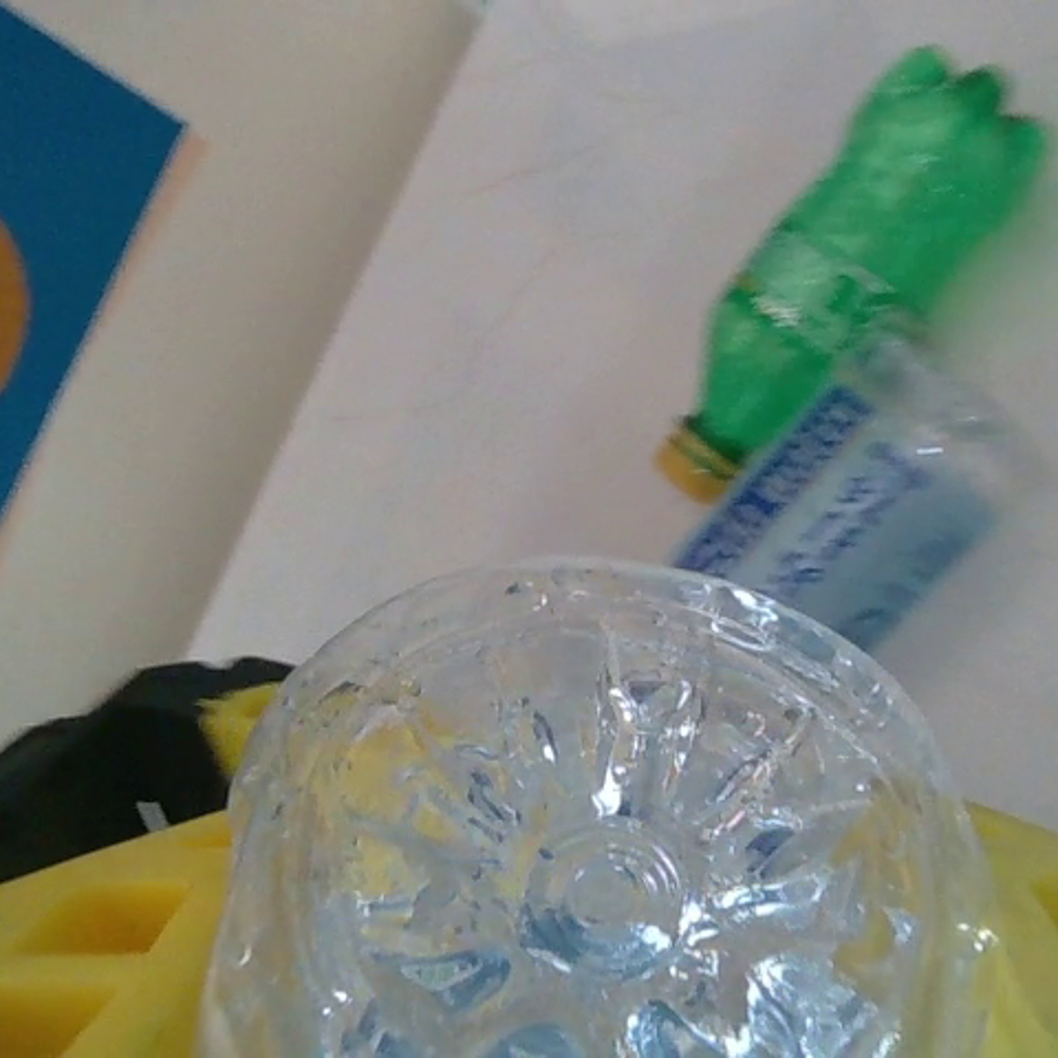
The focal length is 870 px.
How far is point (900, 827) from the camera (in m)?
0.07
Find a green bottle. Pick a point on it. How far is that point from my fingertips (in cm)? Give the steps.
Where the fingertips would meet: pixel (594, 838), depth ≈ 9.4 cm
Green bottle: pixel (931, 170), depth ≈ 26.3 cm
Ahead = object depth − fingertip depth = 26.3 − 9.4 = 16.9 cm
Right of the fingertips ≈ 10.5 cm
Down from the fingertips ≈ -14.3 cm
Total distance = √(ahead² + right² + down²) = √(16.9² + 10.5² + (-14.3)²) = 24.5 cm
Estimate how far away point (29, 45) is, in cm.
51.6
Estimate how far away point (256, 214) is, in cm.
62.3
